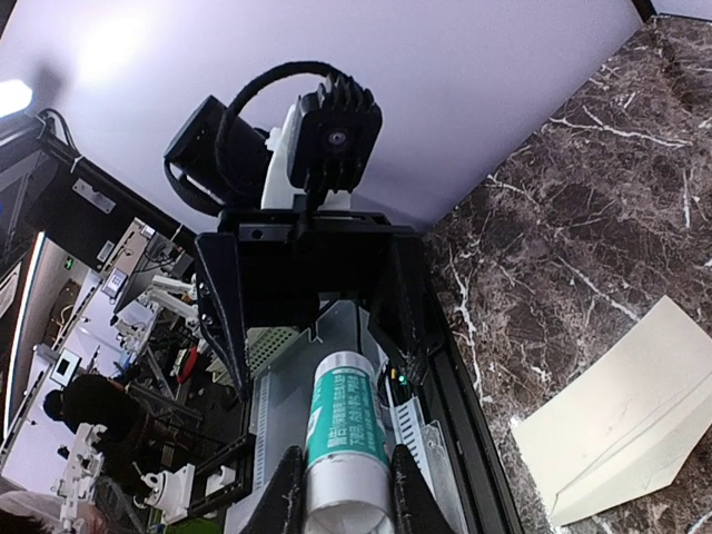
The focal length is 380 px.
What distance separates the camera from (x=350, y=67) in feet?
1.866

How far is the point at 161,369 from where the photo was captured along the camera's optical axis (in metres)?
3.229

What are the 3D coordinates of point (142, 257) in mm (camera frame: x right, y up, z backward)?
(-512, 26, -873)

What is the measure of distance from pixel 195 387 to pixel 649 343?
145.87 inches

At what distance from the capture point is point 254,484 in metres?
0.660

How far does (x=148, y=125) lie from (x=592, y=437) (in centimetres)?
78.1

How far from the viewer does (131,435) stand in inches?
82.18

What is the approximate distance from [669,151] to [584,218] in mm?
155

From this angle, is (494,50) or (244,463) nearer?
(494,50)

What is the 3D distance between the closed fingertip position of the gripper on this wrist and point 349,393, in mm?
19

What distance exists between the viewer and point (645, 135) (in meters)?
0.395

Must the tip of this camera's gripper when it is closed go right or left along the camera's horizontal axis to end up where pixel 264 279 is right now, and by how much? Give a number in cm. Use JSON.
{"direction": "left", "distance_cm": 4.8}

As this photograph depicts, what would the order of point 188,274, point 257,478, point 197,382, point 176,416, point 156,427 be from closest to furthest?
point 257,478 → point 188,274 → point 156,427 → point 176,416 → point 197,382

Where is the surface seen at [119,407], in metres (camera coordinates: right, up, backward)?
(-1.544, -0.955, -2.174)

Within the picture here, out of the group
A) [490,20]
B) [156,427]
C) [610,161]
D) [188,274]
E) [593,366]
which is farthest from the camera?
[156,427]

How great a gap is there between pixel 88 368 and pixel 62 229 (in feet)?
9.272

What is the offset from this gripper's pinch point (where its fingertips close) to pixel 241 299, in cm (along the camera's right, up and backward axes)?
(-4.8, 3.7, -7.6)

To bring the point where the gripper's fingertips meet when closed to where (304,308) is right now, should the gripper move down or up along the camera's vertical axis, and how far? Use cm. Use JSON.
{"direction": "up", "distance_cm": 2.7}

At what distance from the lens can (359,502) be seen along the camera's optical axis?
6.3cm

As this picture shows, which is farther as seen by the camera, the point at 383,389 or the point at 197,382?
the point at 197,382

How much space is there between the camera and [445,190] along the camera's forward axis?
70.4 cm

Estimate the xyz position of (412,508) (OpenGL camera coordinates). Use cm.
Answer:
(1.3, -4.7, -6.4)

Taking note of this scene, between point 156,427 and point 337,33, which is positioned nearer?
point 337,33

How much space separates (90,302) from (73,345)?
664 millimetres

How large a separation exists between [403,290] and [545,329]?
0.296m

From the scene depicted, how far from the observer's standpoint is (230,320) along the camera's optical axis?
0.536 feet

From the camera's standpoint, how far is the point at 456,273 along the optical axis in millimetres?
578
